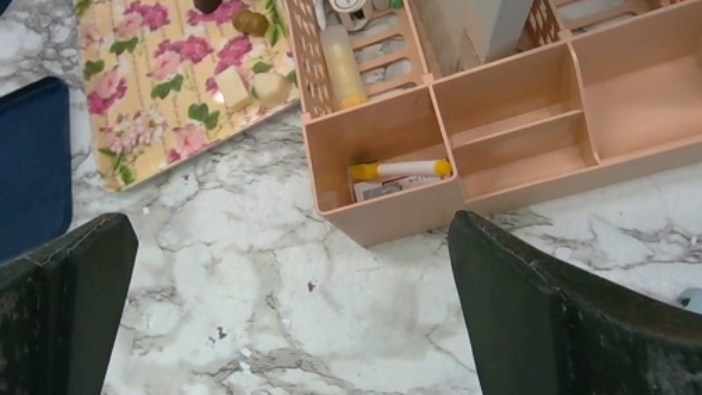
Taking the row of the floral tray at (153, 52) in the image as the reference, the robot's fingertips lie below it.
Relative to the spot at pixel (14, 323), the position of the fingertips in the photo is higher.
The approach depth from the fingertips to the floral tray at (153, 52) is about 34.5 cm.
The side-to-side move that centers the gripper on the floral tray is 14.8 cm to the left.
